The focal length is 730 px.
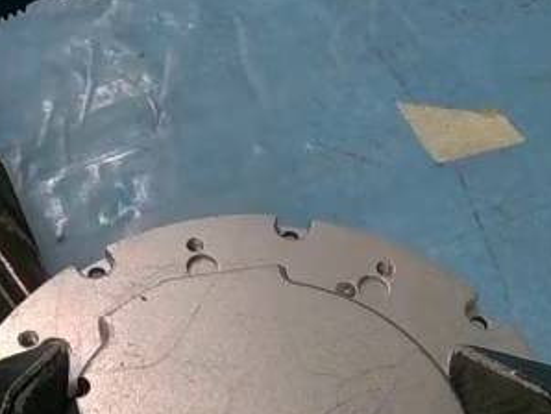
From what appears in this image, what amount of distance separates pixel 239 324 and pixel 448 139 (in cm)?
13.0

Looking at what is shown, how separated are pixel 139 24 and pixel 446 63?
111 millimetres

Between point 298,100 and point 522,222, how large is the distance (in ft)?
0.257

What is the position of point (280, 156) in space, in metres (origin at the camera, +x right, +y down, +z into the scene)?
(0.001, -0.014, 0.219)

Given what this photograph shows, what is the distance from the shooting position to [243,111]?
23.4 cm

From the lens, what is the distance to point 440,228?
194 mm

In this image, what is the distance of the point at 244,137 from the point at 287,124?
0.013 meters

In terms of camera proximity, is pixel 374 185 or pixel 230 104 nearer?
pixel 374 185

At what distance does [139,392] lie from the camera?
9.3 centimetres

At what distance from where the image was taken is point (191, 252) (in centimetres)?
11.5

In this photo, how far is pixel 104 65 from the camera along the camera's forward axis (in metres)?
0.260

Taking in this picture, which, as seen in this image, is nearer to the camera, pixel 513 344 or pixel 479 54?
pixel 513 344

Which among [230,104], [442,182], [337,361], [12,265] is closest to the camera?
[337,361]

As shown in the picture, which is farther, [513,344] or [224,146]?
[224,146]

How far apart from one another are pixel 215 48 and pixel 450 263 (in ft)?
0.386

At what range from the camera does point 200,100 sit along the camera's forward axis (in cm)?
24.0

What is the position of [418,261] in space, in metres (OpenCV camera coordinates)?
(0.022, 0.009, 0.118)

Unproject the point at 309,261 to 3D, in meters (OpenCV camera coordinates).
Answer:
(0.005, 0.009, 0.115)

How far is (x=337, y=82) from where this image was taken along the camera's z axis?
238mm

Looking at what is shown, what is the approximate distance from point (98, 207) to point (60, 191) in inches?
0.64

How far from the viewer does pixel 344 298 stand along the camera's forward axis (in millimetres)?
105

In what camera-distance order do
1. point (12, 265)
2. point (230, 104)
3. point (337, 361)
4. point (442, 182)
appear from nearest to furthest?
point (337, 361) < point (12, 265) < point (442, 182) < point (230, 104)

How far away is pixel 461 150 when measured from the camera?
8.32 inches
